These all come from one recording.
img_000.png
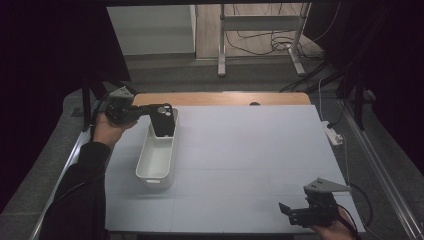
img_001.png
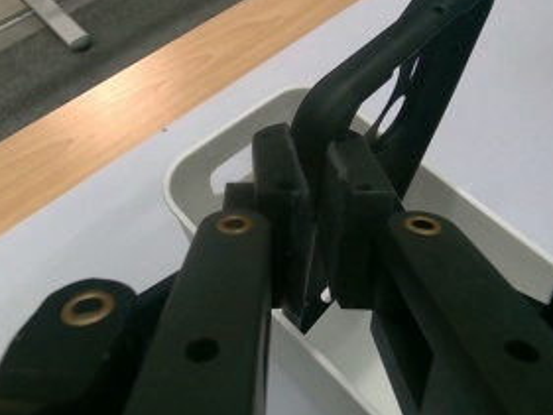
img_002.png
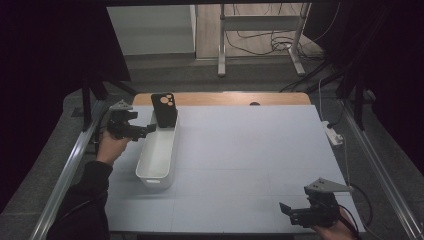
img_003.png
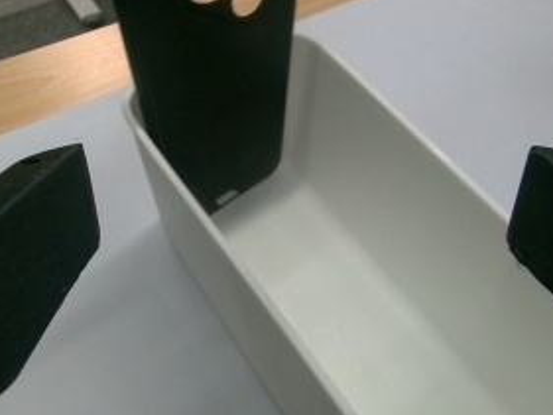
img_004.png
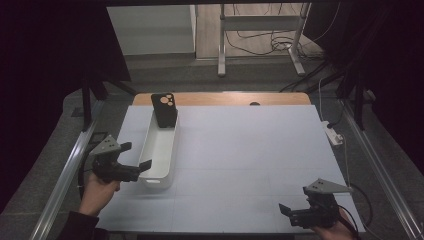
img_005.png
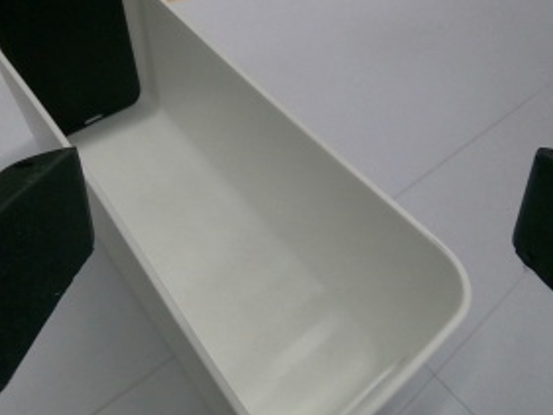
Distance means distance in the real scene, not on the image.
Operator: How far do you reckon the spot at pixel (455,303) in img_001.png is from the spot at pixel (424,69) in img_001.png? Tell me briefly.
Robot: About 9.3 centimeters, straight-line.
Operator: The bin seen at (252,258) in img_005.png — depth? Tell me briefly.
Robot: 25.6 centimeters.
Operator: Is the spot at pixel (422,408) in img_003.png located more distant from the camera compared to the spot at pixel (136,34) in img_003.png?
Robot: Yes
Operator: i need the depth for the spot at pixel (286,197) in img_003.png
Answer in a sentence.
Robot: The spot at pixel (286,197) in img_003.png sits about 25.9 centimeters away.
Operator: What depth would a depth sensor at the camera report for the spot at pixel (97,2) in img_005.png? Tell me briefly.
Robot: 25.9 centimeters or so.
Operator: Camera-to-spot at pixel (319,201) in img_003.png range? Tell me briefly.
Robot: Maybe 25.6 centimeters.
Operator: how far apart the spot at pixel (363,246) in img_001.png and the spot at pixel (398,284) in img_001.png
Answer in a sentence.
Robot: They're about 1.6 centimeters apart.
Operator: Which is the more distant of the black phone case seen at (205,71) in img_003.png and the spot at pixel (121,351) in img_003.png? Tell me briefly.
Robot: the spot at pixel (121,351) in img_003.png
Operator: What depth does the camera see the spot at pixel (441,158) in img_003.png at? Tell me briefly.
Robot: About 16.9 centimeters.
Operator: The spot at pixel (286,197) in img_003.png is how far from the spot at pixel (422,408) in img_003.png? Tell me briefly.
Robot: 13.2 centimeters
